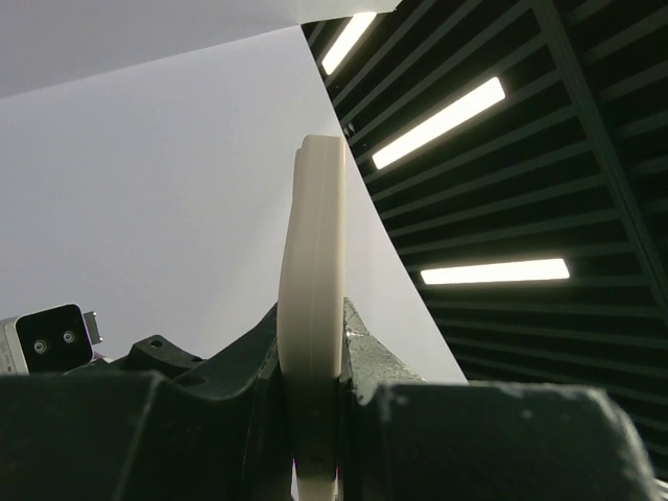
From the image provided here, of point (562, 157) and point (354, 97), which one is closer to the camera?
point (562, 157)

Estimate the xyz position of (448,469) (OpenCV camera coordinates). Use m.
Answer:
(0.009, 0.016, 0.030)

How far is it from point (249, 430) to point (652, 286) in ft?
6.749

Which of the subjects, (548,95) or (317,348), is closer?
(317,348)

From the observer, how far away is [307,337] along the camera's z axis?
8.0 centimetres

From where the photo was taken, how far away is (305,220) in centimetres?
8.9

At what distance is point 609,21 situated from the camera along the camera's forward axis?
4.490ft

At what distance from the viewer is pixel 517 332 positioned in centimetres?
244.2

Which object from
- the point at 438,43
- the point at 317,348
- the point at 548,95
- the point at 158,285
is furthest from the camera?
the point at 438,43

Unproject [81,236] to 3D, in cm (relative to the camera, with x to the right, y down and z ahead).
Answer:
(-43.2, -3.3, 70.4)

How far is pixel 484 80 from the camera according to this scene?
1.879m

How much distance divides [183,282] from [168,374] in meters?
0.557

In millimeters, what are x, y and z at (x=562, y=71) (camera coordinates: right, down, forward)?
(865, -690, 1525)

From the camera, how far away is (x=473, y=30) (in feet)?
6.013

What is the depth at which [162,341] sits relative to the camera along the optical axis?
0.900 feet

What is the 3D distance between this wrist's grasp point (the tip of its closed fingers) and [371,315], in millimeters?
792

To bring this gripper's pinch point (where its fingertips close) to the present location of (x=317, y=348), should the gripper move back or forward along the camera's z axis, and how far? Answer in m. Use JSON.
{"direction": "back", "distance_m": 0.069}

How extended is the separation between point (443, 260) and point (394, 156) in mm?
804

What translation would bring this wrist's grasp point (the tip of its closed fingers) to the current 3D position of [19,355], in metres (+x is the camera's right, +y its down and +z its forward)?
(-0.180, 0.042, 0.090)

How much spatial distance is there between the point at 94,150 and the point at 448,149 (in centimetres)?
197.4

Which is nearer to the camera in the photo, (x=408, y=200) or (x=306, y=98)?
(x=306, y=98)

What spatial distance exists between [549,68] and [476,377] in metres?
2.206

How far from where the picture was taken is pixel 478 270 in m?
2.467

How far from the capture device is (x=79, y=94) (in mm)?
720

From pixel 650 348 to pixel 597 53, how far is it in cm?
127.5

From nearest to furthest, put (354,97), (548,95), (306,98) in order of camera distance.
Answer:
(306,98) → (548,95) → (354,97)

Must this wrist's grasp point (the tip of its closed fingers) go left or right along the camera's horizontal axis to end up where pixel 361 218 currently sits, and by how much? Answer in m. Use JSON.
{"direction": "right", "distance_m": 0.074}
